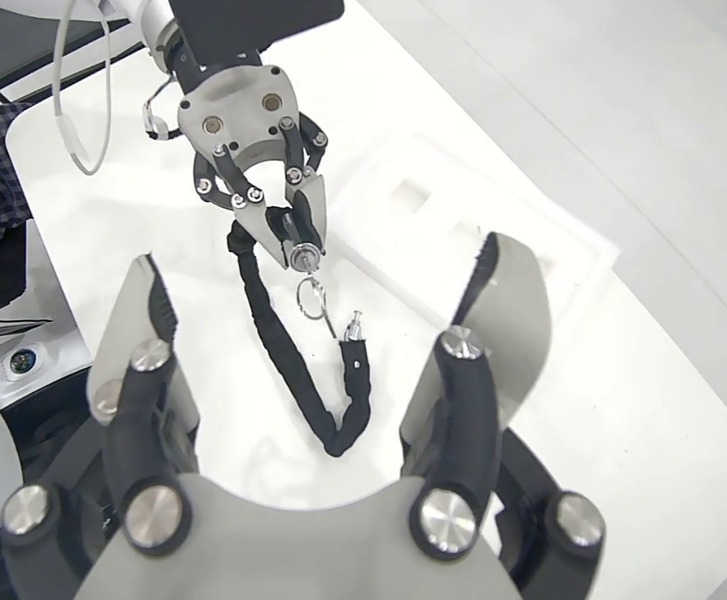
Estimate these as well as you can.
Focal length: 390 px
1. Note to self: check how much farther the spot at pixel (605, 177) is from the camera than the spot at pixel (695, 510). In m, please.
Roughly 0.727 m.
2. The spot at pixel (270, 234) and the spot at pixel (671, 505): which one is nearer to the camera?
That's the spot at pixel (270, 234).
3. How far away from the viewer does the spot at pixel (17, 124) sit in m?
About 0.483 m.
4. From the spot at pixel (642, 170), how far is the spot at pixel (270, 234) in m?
About 1.382 m, straight-line.
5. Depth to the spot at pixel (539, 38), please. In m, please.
Estimated at 1.276 m.
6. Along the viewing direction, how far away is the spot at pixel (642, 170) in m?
The depth is 1.207 m.
